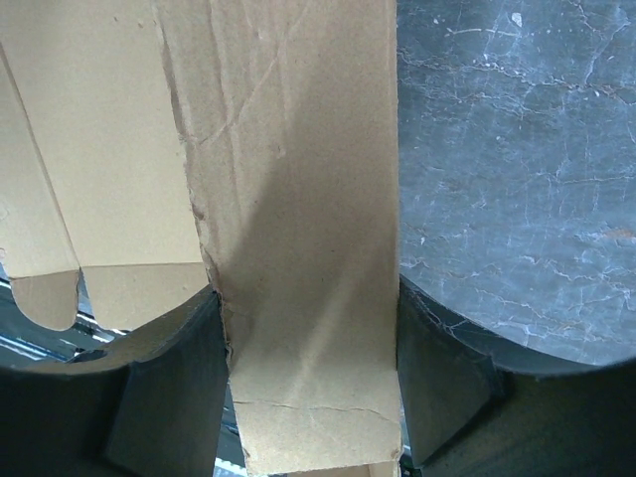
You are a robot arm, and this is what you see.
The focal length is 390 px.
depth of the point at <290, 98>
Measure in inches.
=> 4.0 inches
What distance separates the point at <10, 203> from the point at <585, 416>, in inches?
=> 13.7 inches
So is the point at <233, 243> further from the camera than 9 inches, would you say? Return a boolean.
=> false
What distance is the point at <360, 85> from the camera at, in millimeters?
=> 100 millimeters
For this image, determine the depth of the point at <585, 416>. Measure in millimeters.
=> 47 millimeters
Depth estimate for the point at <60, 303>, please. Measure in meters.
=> 0.311 meters
